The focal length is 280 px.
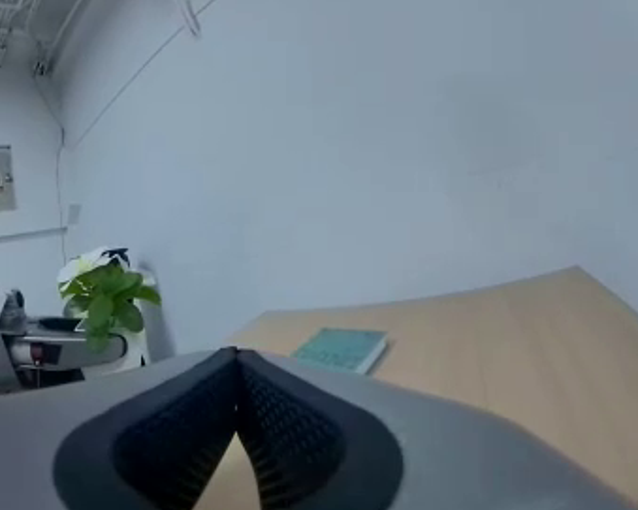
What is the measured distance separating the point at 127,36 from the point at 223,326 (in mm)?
1740

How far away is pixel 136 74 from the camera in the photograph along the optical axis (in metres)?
1.141

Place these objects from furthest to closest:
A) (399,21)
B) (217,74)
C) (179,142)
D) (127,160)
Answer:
(127,160), (179,142), (217,74), (399,21)

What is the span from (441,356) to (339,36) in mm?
923

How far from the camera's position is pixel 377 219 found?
890mm

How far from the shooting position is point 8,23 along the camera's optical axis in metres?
0.817

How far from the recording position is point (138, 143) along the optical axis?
48.77 inches

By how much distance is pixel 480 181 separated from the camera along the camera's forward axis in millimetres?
757

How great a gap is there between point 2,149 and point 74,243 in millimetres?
975

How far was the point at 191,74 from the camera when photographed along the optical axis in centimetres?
102.0

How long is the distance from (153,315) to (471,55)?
6.090 ft

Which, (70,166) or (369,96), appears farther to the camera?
(70,166)

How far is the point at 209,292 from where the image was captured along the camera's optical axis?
4.076ft

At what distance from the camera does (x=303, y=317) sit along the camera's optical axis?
954 millimetres

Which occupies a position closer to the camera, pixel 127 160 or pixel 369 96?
pixel 369 96

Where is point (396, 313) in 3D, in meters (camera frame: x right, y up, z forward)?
(0.212, -0.159, 0.804)

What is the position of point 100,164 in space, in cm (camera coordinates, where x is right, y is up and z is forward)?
(-139.3, 57.2, 142.4)

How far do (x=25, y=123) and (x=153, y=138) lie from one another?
1.544 meters

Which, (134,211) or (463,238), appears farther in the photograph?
(134,211)

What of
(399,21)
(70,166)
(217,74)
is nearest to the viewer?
(399,21)

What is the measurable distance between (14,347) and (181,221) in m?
1.167

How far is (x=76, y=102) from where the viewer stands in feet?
4.686

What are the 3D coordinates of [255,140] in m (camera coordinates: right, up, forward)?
(-0.224, 0.425, 0.982)
